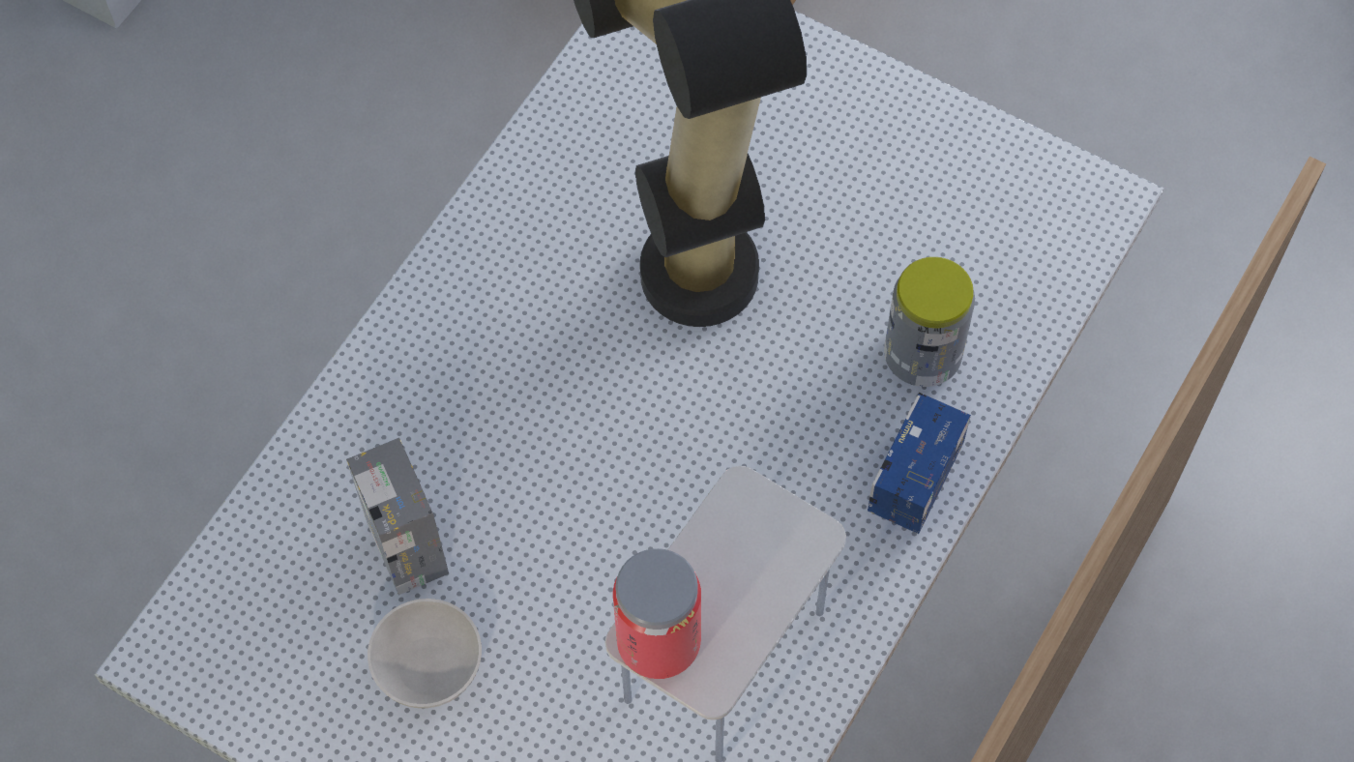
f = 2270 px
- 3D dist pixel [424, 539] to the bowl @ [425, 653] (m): 0.14
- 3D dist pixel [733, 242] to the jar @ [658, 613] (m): 0.59
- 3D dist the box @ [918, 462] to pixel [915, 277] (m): 0.20
